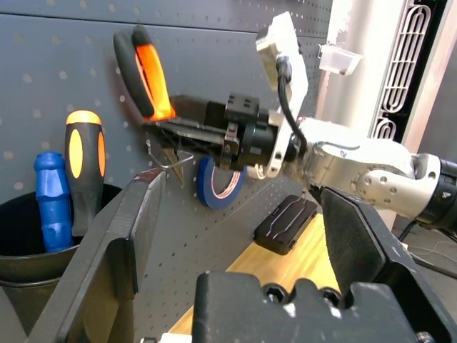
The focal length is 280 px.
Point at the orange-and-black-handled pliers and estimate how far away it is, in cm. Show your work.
Location: (133, 60)
Endpoints: (130, 34), (157, 121)
Span in pixels = sqrt((157 - 130)**2 + (121 - 34)**2) = 91 px
True span ~ 7.6 cm
Distance = focal length * true span / span in pixels = 280 * 7.6 / 91 = 23.4 cm
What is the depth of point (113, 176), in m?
0.268
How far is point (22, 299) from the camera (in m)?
0.159
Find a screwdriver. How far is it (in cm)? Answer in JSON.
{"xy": [84, 139], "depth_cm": 19.0}
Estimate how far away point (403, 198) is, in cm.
26.6
